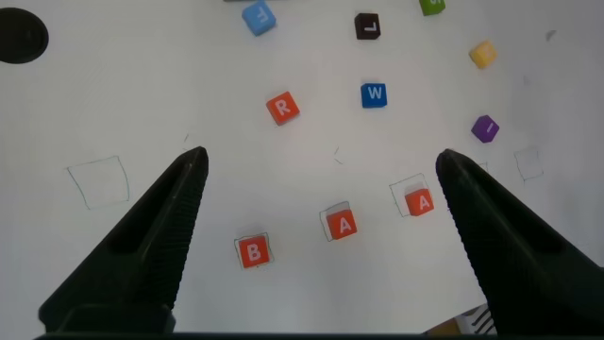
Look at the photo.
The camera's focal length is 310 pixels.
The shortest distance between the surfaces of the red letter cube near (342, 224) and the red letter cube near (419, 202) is 85 mm.
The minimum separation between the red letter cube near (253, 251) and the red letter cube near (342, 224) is 77 mm.
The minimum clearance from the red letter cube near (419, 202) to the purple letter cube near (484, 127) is 127 mm.
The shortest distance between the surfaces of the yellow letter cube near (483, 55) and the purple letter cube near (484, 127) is 75 mm.
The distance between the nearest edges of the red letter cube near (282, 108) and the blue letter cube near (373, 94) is 93 mm.
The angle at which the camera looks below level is 73 degrees.
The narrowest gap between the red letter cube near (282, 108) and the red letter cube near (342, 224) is 125 mm.
